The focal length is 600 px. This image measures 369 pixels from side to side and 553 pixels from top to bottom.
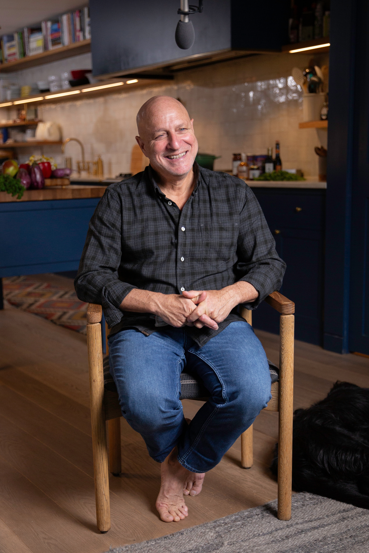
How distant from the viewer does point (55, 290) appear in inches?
207

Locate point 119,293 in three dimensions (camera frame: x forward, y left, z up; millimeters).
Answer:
(1714, 185, -49)

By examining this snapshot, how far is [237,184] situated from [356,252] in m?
1.51

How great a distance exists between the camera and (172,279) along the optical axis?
71.5 inches

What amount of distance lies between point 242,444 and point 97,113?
15.7 ft

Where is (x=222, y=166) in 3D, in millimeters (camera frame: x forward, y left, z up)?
(4677, -297, 857)

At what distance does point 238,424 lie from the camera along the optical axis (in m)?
1.64

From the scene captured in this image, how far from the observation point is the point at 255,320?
389 centimetres

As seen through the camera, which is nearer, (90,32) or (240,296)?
(240,296)

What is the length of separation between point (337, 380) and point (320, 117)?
5.42ft

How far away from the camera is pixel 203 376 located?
1707mm

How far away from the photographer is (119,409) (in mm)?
1717

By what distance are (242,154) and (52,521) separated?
3198 mm

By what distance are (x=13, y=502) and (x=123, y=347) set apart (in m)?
0.67

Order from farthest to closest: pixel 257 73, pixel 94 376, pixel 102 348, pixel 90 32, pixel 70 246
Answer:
pixel 90 32 → pixel 257 73 → pixel 70 246 → pixel 102 348 → pixel 94 376

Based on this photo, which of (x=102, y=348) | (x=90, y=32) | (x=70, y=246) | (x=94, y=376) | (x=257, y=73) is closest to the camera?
(x=94, y=376)

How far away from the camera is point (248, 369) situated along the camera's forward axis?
1.65 metres

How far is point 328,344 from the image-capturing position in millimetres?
3365

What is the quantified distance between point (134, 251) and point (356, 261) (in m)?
1.76

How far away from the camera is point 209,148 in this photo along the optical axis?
4.79m

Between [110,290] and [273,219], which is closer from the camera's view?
[110,290]

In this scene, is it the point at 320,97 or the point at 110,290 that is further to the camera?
the point at 320,97

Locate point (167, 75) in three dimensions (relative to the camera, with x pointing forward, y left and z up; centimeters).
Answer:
(505, 15, 169)
